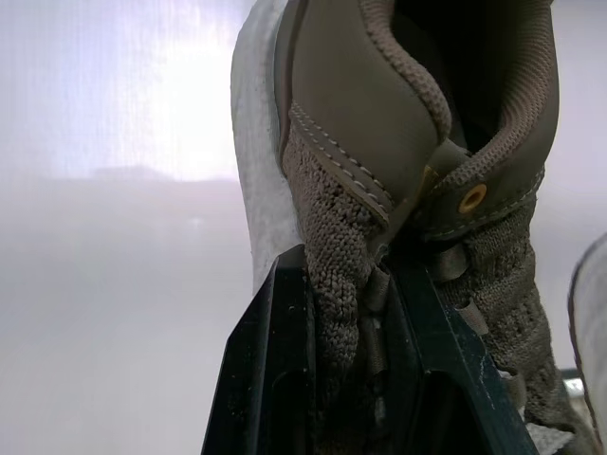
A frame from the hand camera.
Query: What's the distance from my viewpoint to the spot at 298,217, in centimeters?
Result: 8.6 cm
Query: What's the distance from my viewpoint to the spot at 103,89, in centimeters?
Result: 43.9 cm
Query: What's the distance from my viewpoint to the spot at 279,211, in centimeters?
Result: 10.7 cm
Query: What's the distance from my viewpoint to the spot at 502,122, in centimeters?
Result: 7.8 cm
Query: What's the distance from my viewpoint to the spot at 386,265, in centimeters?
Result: 7.7 cm
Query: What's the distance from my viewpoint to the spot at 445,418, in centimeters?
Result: 6.0 cm
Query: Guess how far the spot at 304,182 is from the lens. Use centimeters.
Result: 7.5 cm
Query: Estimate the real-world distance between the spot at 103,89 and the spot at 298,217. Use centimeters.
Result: 45.4 cm
